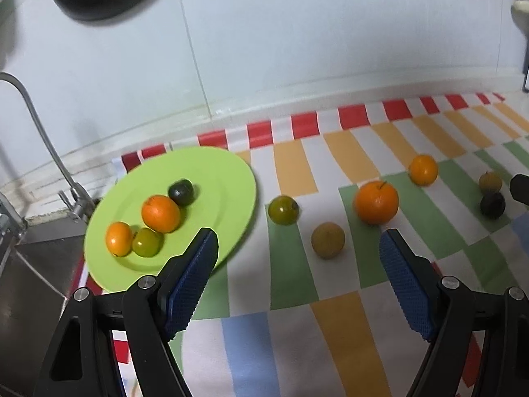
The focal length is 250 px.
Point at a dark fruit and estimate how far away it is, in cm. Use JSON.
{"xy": [492, 203], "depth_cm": 18.8}
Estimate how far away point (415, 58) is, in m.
0.36
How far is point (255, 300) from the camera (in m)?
0.17
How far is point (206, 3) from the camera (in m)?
0.26
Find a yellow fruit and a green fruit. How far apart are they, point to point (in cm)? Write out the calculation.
Yellow fruit: at (490, 180), depth ≈ 21.0 cm
Green fruit: at (283, 210), depth ≈ 21.8 cm
Difference across the image ≈ 21.7 cm
Depth difference = 21.8 − 21.0 = 0.8 cm
Total distance = √(difference across the image² + depth difference²) = √(21.7² + 0.8²) = 21.7 cm
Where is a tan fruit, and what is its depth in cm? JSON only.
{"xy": [327, 239], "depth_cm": 19.1}
